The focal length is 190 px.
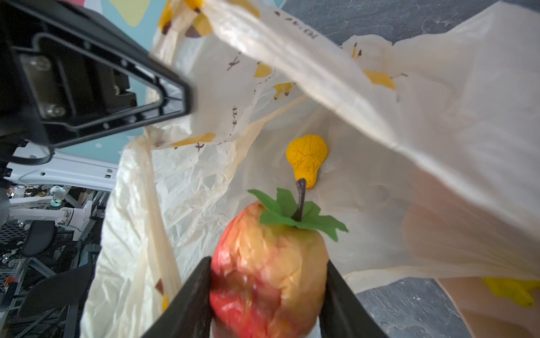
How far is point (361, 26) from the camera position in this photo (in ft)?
1.224

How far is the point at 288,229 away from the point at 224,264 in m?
0.030

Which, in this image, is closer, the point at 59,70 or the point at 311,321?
the point at 311,321

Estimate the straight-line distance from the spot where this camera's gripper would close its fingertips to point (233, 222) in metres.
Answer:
0.028

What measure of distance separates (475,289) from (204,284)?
23.1 centimetres

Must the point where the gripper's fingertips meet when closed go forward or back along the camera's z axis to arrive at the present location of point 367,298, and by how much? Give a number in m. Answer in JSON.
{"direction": "forward", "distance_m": 0.141}

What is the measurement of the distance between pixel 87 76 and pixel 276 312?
0.144 meters

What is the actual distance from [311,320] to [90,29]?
0.498ft

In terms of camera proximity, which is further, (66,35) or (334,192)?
(334,192)

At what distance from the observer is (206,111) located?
117mm

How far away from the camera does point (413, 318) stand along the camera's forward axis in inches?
8.12

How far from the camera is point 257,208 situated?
0.089 metres

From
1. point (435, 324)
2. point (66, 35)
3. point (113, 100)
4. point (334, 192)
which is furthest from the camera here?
point (334, 192)

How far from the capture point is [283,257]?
0.071m

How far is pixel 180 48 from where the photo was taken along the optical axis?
9.6cm

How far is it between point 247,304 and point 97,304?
8.6 cm

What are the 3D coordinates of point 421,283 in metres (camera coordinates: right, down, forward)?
(0.174, 0.128, 0.211)

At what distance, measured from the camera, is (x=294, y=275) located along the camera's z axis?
0.228ft

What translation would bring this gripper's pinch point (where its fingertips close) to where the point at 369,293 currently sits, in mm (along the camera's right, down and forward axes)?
(130, 103, 142)

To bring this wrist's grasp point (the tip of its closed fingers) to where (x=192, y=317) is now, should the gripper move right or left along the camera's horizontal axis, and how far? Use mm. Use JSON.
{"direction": "left", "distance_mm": 23}

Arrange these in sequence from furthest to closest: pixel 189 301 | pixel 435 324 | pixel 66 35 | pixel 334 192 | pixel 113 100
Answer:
pixel 334 192
pixel 435 324
pixel 113 100
pixel 66 35
pixel 189 301

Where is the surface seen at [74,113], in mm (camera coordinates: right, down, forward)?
(-103, -24, 102)

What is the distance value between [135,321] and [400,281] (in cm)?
26.4

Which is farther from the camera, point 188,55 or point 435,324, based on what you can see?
point 435,324

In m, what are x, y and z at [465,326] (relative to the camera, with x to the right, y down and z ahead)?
(0.195, 0.150, 0.184)

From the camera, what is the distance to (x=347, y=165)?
0.303m

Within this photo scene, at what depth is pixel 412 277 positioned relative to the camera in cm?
21.6
